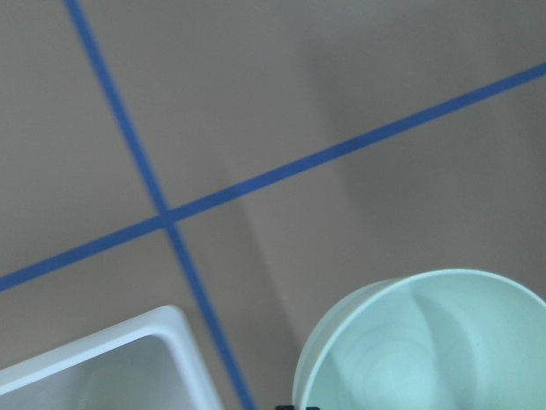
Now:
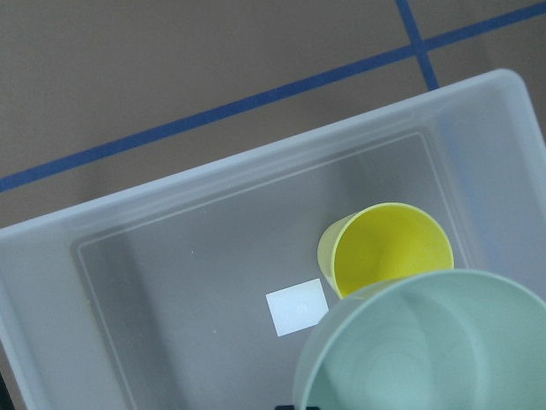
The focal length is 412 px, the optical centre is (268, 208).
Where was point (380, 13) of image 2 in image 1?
[118, 185]
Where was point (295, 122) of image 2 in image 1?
[22, 313]
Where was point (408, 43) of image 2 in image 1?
[152, 214]
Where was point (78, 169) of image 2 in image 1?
out of view
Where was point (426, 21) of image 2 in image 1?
[173, 189]
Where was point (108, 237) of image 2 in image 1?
out of view
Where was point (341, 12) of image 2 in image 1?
[72, 188]
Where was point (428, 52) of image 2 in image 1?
[178, 223]
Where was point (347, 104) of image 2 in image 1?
[83, 288]
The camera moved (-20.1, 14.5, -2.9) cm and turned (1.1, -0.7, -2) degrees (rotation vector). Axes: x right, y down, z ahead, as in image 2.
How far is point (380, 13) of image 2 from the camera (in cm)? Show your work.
Match in image 1: (118, 185)
Lens distortion: small
Corrected for the turn = (118, 185) rotated by (-1.1, 0.7, 2) degrees = (125, 188)
Shift in x = 125 − 380 = -255 px
Pixels from centre = 125 − 268 = -143 px
Depth = (focal length × move right − pixels from centre × move ahead) / shift = (412 × (-20.1) − (-143) × (-2.9)) / (-255) = (-8281.2 − 414.7) / (-255) = -8695.9 / (-255) = 34.1 cm
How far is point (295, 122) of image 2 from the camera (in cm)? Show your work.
Match in image 1: (22, 313)
Lens distortion: small
Corrected for the turn = (22, 313) rotated by (-1.1, 0.7, 2) degrees = (24, 312)
Shift in x = 24 − 295 = -271 px
Pixels from centre = 24 − 268 = -244 px
Depth = (focal length × move right − pixels from centre × move ahead) / shift = (412 × (-20.1) − (-244) × (-2.9)) / (-271) = (-8281.2 − 707.6) / (-271) = -8988.8 / (-271) = 33.2 cm
